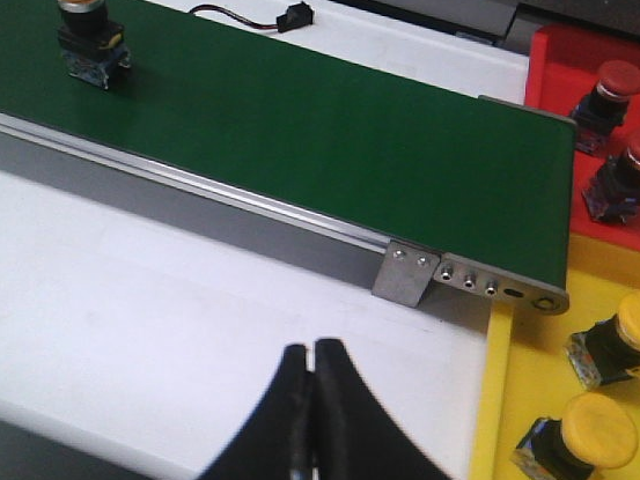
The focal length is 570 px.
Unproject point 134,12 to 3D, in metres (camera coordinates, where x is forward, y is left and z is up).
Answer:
(0.446, 0.146, 0.179)

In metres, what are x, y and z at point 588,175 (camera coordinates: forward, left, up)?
(0.496, -0.230, 0.056)

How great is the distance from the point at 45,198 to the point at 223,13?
0.873ft

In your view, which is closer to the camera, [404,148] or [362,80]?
[404,148]

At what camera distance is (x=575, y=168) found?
49.9 centimetres

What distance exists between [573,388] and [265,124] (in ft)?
0.896

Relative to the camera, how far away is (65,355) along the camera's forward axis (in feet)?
1.185

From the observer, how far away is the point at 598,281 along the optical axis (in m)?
0.435

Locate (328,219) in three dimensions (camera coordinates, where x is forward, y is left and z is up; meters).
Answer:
(0.360, -0.005, 0.013)

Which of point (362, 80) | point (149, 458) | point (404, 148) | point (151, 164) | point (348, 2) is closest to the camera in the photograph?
point (149, 458)

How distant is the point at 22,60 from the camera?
0.404 m

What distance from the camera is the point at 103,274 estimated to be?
1.298ft

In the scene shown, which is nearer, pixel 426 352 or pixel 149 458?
pixel 149 458

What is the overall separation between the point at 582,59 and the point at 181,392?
0.487m

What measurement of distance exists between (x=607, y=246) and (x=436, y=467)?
401 millimetres

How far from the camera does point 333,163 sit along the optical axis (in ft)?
1.257

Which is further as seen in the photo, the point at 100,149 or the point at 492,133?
the point at 492,133

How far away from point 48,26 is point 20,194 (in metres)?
0.129

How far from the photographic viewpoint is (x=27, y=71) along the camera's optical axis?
1.307 feet

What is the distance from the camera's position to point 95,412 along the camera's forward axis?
344 millimetres

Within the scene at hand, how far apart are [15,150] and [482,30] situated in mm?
454

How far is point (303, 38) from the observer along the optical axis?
1.848 feet

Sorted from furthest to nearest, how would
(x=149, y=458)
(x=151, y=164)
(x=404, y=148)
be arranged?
(x=404, y=148)
(x=151, y=164)
(x=149, y=458)
